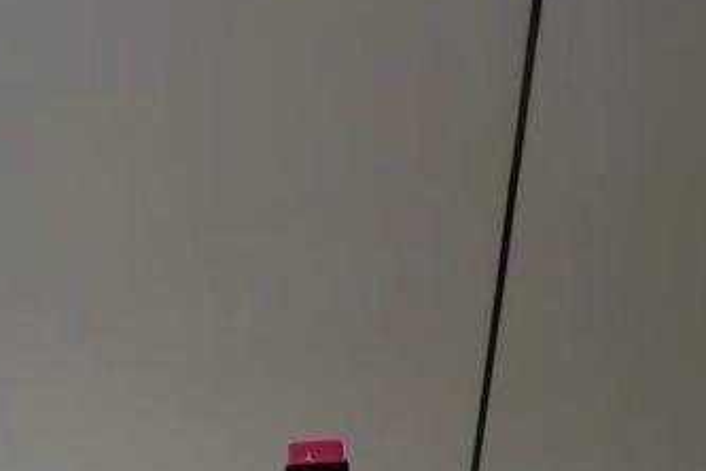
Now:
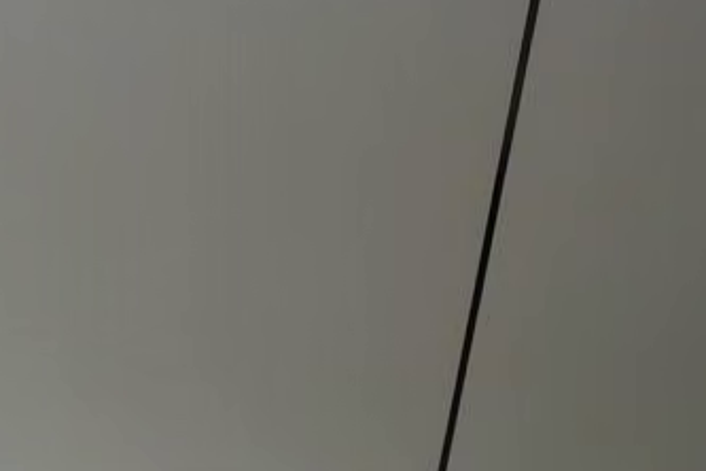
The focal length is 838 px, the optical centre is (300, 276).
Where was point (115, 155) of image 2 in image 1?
[33, 28]
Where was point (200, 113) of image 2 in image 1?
out of view
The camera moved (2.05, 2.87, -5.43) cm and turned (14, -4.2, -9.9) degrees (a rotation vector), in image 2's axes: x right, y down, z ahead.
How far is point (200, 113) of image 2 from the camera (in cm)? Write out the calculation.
In image 1: out of view, so can't triangulate
Estimated depth ≈ 39.0 cm
